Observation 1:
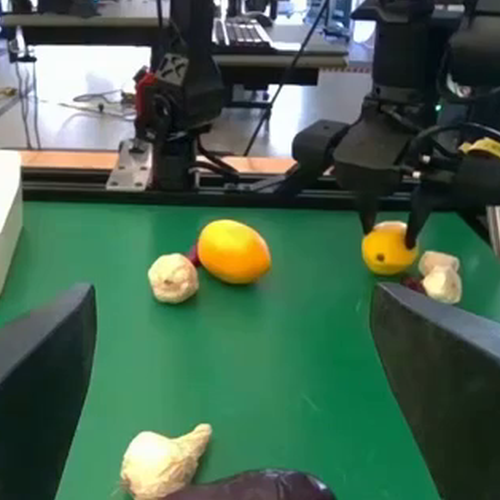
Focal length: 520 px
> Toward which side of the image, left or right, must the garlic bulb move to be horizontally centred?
right
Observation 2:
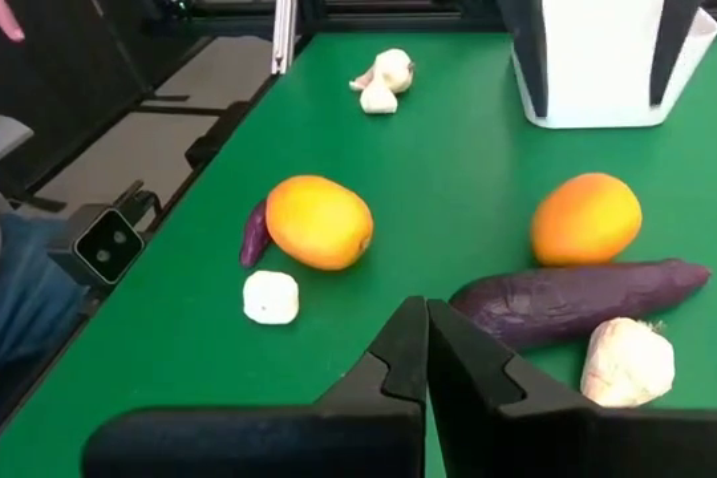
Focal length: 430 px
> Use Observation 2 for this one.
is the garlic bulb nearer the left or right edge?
right
